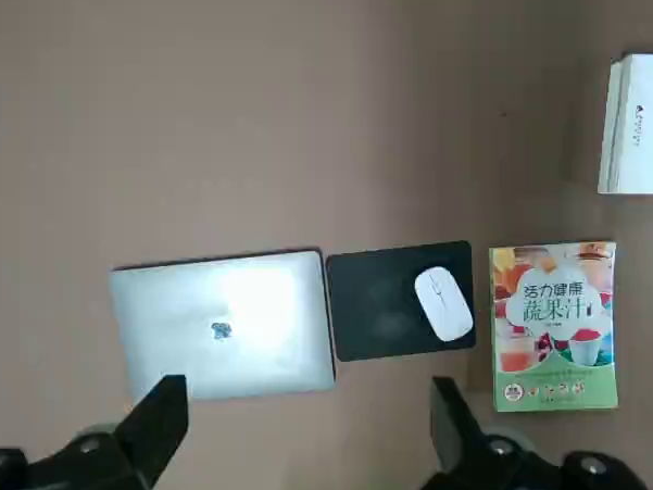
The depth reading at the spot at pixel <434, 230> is 60 cm.
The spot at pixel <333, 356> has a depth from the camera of 63 cm.
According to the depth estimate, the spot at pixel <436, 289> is 59 cm from the camera.
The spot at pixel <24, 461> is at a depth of 10 cm.
